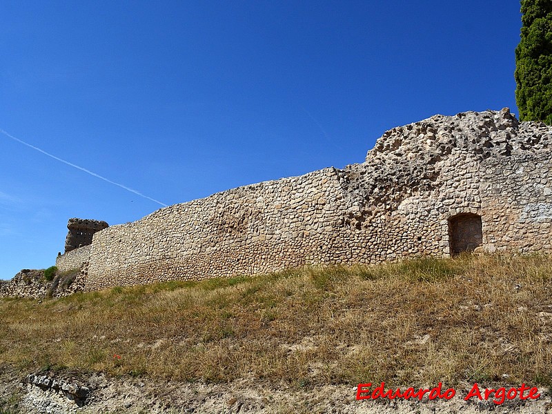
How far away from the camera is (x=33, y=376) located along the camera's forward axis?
23.3 ft

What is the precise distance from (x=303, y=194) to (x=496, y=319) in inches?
278

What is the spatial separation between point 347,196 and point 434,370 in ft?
22.5

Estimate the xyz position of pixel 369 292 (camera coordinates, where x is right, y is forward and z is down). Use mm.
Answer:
(1726, 7988, 1585)

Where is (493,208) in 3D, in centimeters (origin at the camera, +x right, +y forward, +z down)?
(476, 946, 4)

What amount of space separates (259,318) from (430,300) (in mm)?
3008

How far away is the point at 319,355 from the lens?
592cm

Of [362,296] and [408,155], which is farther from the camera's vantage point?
[408,155]

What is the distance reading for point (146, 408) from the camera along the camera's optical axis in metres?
5.70

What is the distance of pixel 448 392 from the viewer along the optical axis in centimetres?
459

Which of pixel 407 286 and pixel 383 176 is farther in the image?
pixel 383 176

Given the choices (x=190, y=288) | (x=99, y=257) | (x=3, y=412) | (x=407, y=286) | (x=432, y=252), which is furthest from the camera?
(x=99, y=257)

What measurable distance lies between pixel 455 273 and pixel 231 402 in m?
5.10

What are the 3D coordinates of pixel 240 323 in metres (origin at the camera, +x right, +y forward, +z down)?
(-0.65, 7.90, 2.12)

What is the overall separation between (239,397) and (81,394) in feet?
8.45

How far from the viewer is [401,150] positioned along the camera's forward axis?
11406mm

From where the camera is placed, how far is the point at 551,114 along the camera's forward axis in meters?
12.9

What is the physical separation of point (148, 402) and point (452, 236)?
24.6ft

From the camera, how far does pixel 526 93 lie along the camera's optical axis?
44.5ft

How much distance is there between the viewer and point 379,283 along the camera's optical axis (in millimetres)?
8391

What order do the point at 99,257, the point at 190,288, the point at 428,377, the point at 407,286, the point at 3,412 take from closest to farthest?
the point at 428,377, the point at 3,412, the point at 407,286, the point at 190,288, the point at 99,257

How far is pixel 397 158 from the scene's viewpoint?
1138cm
